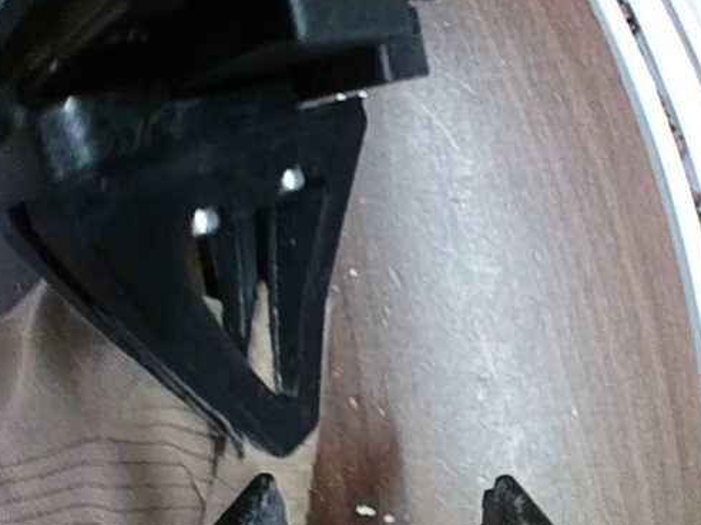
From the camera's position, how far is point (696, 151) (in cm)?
15.2

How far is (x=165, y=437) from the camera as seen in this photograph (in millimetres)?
122

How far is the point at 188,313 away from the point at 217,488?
3.02 inches

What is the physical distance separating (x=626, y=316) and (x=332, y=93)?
12.0 cm

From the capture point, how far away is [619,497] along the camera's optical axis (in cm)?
12.9

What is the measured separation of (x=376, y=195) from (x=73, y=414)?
0.368 ft

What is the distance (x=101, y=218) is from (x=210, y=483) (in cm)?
9.5

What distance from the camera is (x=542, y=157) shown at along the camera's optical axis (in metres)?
0.146

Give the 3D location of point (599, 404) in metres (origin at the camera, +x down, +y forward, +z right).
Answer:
(0.046, 0.134, 0.079)

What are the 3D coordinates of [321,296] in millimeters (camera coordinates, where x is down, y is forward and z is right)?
(8, 107, -7)

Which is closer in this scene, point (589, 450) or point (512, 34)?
point (589, 450)

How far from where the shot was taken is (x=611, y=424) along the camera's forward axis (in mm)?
133

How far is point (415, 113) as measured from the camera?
145 mm

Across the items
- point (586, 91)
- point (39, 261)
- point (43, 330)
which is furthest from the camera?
point (586, 91)

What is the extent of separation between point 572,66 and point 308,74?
12.3 cm

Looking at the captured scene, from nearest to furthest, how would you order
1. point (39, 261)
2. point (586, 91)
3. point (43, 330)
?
point (39, 261) < point (43, 330) < point (586, 91)

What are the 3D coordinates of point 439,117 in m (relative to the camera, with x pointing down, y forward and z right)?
(-0.046, 0.146, 0.028)

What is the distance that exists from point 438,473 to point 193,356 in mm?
86

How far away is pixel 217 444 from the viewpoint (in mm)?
121

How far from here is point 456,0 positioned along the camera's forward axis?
0.508ft

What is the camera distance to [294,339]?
4.21 inches

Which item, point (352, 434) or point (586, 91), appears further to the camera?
point (586, 91)
